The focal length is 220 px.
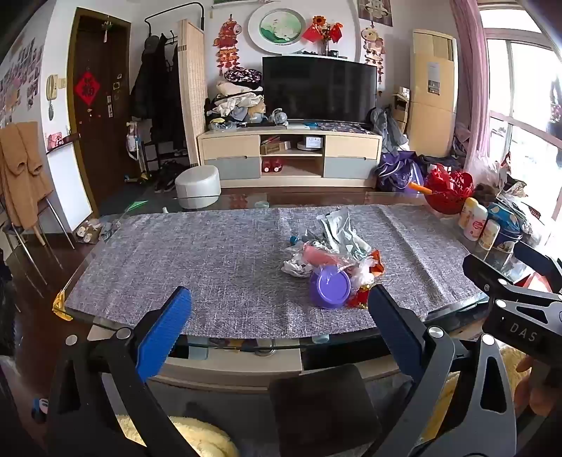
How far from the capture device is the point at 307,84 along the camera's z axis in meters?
1.664

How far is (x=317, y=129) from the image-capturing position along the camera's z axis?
62.11 inches

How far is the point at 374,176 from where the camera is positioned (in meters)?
1.739

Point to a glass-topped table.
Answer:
(91,316)

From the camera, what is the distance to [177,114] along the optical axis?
165.6 cm

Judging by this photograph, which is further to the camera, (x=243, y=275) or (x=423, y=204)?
(x=423, y=204)

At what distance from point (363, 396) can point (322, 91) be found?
2.123 metres

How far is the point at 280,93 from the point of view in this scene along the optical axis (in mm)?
1698

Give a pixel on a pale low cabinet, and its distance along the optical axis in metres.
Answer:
(290, 155), 1.687 metres

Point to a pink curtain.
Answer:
(471, 81)

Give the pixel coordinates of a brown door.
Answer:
(95, 105)

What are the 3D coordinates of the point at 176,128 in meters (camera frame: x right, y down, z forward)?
(-1.003, -0.935, 1.731)

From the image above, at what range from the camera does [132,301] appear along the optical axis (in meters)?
0.330

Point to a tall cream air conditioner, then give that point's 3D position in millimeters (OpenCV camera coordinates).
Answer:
[434, 91], at (1420, -1252, 1338)

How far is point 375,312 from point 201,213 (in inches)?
23.68

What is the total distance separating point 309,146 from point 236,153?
1.923 feet

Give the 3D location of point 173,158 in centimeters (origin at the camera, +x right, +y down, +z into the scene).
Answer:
(-108.8, -68.1, 190.7)

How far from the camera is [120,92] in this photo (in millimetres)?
1537

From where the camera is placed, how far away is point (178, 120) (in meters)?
1.684

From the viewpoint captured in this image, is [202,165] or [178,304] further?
[202,165]

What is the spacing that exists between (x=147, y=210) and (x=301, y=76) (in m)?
1.755

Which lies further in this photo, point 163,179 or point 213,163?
point 163,179

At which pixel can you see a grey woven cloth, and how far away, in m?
(218, 260), 0.442 m
